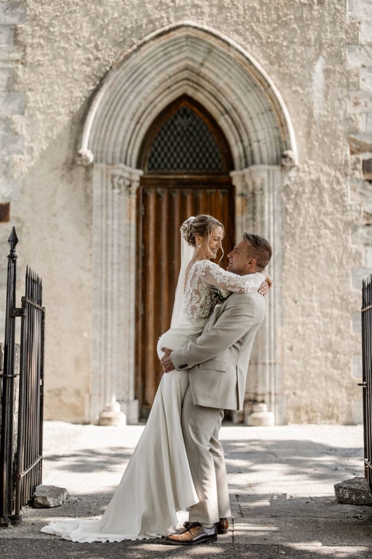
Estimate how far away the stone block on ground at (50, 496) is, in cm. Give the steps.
Endpoints: (33, 496), (67, 496)
True span ≈ 22.7 cm
Span in pixels = 67 − 33 = 34 px
Focal length ≈ 640 px
Depth = focal length × true span / span in pixels = 640 × 22.7 / 34 = 427.3 cm
